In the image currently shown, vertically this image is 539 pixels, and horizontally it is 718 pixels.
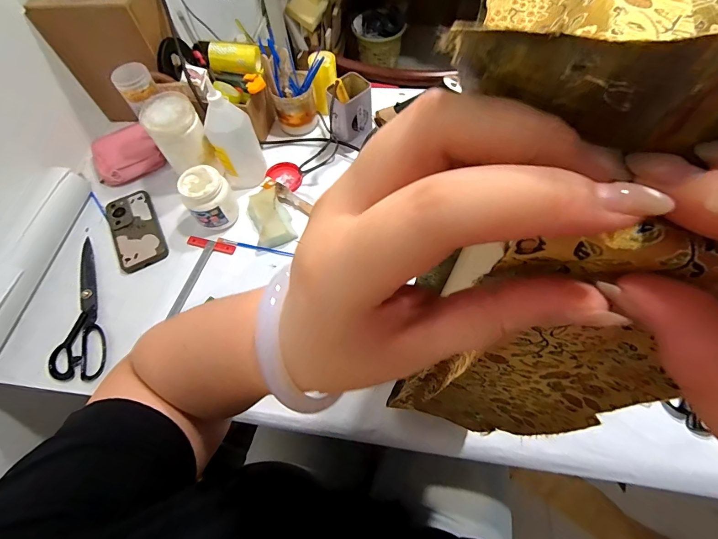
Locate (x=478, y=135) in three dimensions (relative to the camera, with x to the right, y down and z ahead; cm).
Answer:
(3.2, -3.6, 9.7)

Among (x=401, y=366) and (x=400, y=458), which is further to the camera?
(x=400, y=458)

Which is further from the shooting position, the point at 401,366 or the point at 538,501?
the point at 538,501

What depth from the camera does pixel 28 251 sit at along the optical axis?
23.50 inches

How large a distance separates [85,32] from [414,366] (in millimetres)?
830

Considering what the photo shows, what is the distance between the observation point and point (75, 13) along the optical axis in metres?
0.594

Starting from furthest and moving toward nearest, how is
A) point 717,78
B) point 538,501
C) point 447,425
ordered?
1. point 538,501
2. point 447,425
3. point 717,78

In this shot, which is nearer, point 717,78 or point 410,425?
point 717,78

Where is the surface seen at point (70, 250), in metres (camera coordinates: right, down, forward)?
(-0.538, -0.035, 0.672)

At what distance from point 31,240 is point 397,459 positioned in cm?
71.8

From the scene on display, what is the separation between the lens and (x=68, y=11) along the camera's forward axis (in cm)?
59.4

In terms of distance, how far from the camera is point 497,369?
0.224 m

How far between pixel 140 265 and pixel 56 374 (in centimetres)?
19.7

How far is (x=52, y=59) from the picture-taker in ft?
2.200

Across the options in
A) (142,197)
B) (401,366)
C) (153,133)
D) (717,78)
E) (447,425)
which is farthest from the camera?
(142,197)

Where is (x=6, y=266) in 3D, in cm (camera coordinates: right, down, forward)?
(-55.8, -0.5, 56.9)

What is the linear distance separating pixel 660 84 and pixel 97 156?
36.16 inches

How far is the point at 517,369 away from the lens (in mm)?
213

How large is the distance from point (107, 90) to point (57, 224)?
1.015ft

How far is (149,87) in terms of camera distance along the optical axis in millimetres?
598

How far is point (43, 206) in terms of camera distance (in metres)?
0.616

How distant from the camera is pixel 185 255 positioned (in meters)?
0.638
